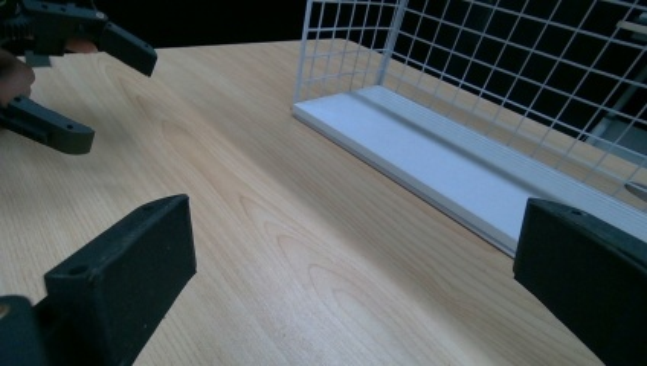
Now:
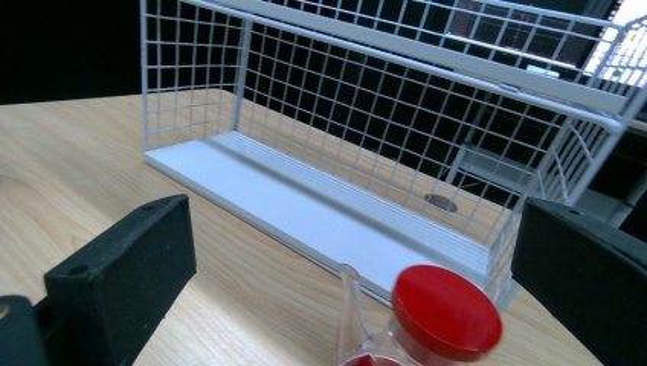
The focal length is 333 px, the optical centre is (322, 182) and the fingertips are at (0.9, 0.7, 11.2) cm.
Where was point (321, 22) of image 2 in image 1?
out of view
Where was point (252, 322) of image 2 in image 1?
[465, 336]
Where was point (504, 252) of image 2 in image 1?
out of view
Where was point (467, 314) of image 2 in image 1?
out of view
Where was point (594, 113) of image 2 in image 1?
out of view
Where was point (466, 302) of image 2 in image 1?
out of view
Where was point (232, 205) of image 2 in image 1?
[402, 172]
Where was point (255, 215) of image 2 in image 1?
[432, 188]
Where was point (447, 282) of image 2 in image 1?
out of view
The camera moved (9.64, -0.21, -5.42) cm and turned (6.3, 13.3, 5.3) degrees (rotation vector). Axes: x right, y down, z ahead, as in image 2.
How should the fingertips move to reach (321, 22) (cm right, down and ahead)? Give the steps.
In image 1: out of view, so can't triangulate
Estimated depth ≈ 23.8 cm
Right of the camera ≈ -0.1 cm
Down from the camera ≈ -11.6 cm
From the fingertips = (right, down, depth) − fingertips = (-0.1, -11.6, 23.8) − (0.9, 0.7, 11.2) = (-1.0, -12.3, 12.6) cm
Between the fingers? no
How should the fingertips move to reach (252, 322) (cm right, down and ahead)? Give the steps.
In image 1: (465, 336)
Lens distortion: small
With the camera's turn undone = (465, 336) rotated by (-6.3, -13.3, -5.3) degrees = (400, 359)
Parallax in x = 400 − 252 = 148 px
Pixels from centre = 400 − 322 = 78 px
Depth = (focal length × move right − pixels from centre × move ahead) / parallax = (333 × 9.64 − 78 × (-5.42)) / 148 = (3210.12 − (-422.76)) / 148 = 3632.88 / 148 = 24.5 cm
Right of the camera = (x − centre x) × depth / focal length = (252 − 322) × 24.5 / 333 = -5.2 cm
Down from the camera = (y − centre y) × depth / focal length = (322 − 182) × 24.5 / 333 = 10.3 cm
From the fingertips = (right, down, depth) − fingertips = (-5.2, 10.3, 24.5) − (0.9, 0.7, 11.2) = (-6.1, 9.6, 13.3) cm
Between the fingers? no
